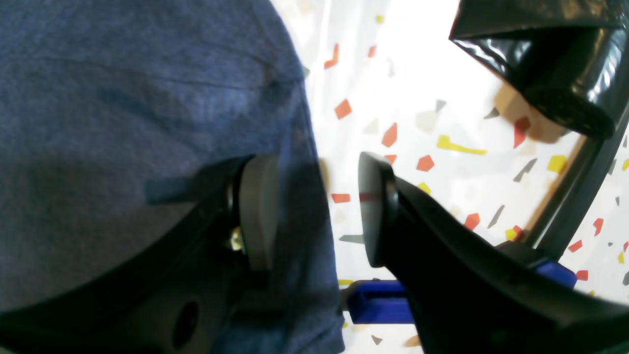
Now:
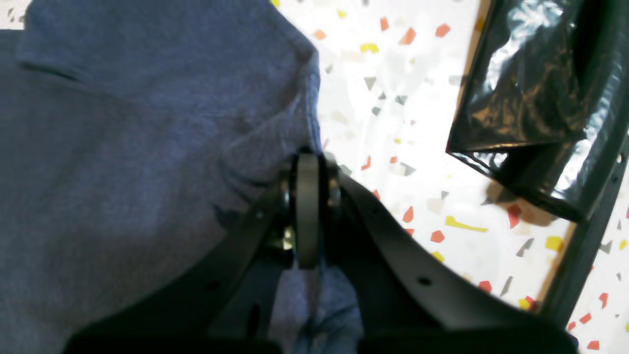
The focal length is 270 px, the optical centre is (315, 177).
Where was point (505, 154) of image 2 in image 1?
[528, 43]
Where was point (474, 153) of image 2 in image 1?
[489, 41]
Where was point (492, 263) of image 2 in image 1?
[484, 192]
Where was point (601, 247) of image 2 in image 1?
[611, 166]
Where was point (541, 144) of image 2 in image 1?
[578, 27]
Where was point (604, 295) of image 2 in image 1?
[599, 220]
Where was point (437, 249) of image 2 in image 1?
[423, 179]
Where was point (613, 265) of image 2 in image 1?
[613, 187]
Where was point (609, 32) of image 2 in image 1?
out of view
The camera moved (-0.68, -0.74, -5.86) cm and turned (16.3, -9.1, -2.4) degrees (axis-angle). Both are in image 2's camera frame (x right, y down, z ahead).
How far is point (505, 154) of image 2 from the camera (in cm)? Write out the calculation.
Match in image 1: (528, 43)
Lens distortion: small
Without the rotation = (528, 43) rotated by (-16.3, 9.1, 2.4) degrees = (586, 127)
Shift in x = 586 − 505 = 81 px
Pixels from centre = 586 − 315 = 271 px
Depth = (focal length × move right − pixels from centre × move ahead) / shift = (270 × (-0.68) − 271 × (-5.86)) / 81 = (-183.6 − (-1588.06)) / 81 = 1404.46 / 81 = 17.3 cm
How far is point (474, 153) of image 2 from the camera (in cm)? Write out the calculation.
Match in image 1: (489, 41)
Lens distortion: small
Without the rotation = (489, 41) rotated by (-16.3, 9.1, 2.4) degrees = (540, 125)
Shift in x = 540 − 474 = 66 px
Pixels from centre = 540 − 315 = 225 px
Depth = (focal length × move right − pixels from centre × move ahead) / shift = (270 × (-0.68) − 225 × (-5.86)) / 66 = (-183.6 − (-1318.5)) / 66 = 1134.9 / 66 = 17.2 cm
